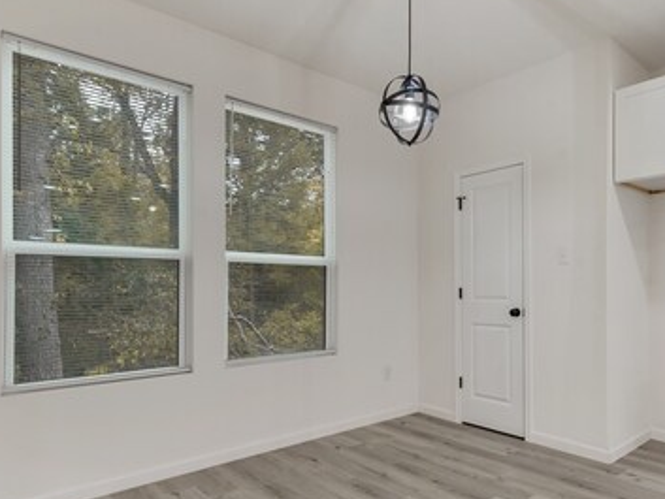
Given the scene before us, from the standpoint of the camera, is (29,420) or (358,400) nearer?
(29,420)

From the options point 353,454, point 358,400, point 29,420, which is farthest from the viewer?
point 358,400

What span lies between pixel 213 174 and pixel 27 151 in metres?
0.95

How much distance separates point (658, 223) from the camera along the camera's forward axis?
11.4 feet

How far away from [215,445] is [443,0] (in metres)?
3.10

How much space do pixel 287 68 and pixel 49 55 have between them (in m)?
1.45

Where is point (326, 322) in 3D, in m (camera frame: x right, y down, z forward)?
(-0.01, 0.59, 4.08)

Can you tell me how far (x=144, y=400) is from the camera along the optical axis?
10.5ft

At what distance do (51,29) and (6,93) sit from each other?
420 millimetres

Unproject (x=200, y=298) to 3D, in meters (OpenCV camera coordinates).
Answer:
(-0.80, 0.33, 3.44)

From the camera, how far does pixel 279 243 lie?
3875mm

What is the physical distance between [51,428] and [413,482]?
1.98 meters

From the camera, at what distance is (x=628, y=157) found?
3116 millimetres

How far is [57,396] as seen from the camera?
9.71 feet

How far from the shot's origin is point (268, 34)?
3617 mm

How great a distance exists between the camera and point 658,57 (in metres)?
3.40

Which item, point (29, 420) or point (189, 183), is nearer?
point (29, 420)

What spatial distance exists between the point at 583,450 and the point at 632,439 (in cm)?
40

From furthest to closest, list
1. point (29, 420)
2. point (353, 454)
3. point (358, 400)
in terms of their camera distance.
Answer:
point (358, 400) → point (353, 454) → point (29, 420)

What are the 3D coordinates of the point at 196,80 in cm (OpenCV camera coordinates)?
(-81, -106, 355)

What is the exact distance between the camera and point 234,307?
3651mm

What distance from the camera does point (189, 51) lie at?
3542mm

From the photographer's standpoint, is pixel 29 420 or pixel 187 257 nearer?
pixel 29 420
